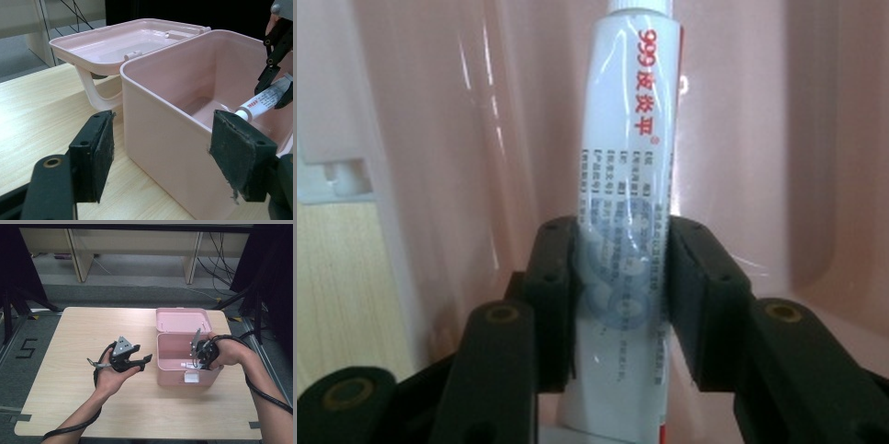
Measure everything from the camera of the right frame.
- Depth of the white ointment tube at (626, 186) from the viewer in centimetres?
- 7.6 cm
- How much distance separates the camera from the spot at (614, 93) in centimetres?
- 7.3 cm
- camera to the spot at (343, 417) distance pls
Report lengths in centimetres.
- 5.0 cm
- If you stretched a string from the spot at (559, 233) straight to the white ointment tube at (626, 186), how long would it be in centimetres?
- 1.7 cm
- quick q: the spot at (559, 233) under 10 cm from the cam? Yes or no?
- yes
- What's the depth of the spot at (731, 95) in this frame in centimetres?
- 18.0 cm
